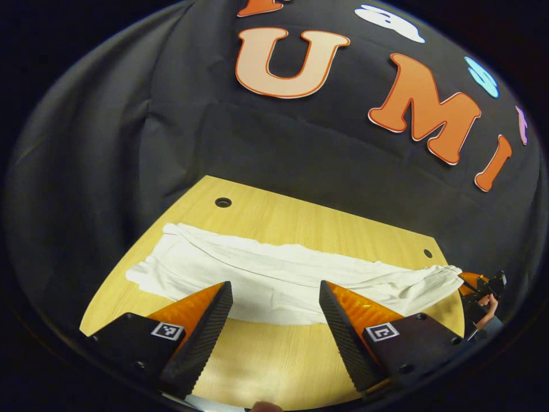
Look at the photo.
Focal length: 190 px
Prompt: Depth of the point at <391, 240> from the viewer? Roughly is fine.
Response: Around 62 centimetres.

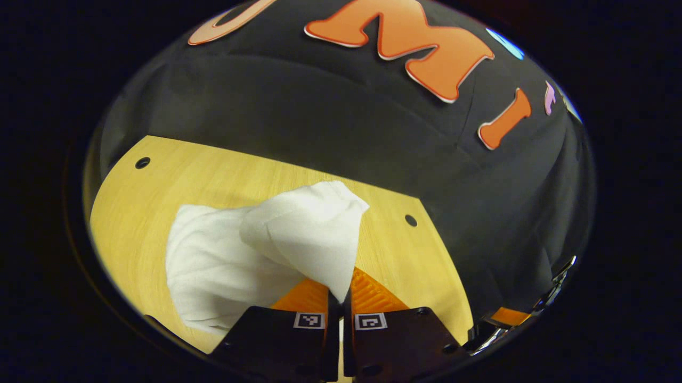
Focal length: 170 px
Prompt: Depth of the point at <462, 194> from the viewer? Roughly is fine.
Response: Around 52 centimetres.

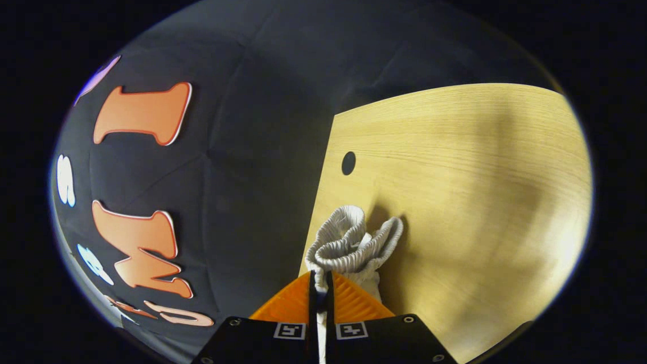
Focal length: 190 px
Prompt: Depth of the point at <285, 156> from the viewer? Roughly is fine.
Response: Around 47 centimetres.

